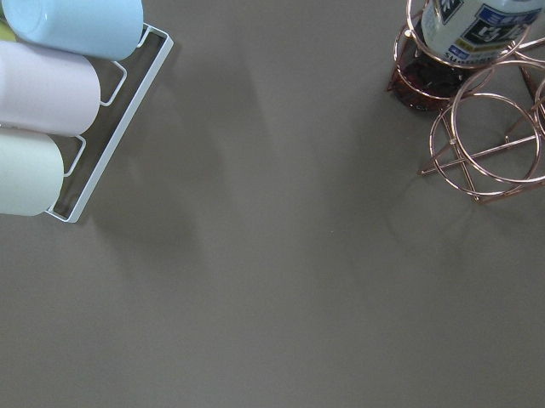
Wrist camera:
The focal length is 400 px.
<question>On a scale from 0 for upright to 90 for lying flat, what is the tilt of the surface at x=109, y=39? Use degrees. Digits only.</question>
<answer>14</answer>
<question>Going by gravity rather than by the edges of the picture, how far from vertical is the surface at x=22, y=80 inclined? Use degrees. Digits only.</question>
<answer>26</answer>
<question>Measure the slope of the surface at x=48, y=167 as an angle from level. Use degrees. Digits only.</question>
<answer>56</answer>
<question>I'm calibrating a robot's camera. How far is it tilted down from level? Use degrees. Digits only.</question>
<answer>79</answer>
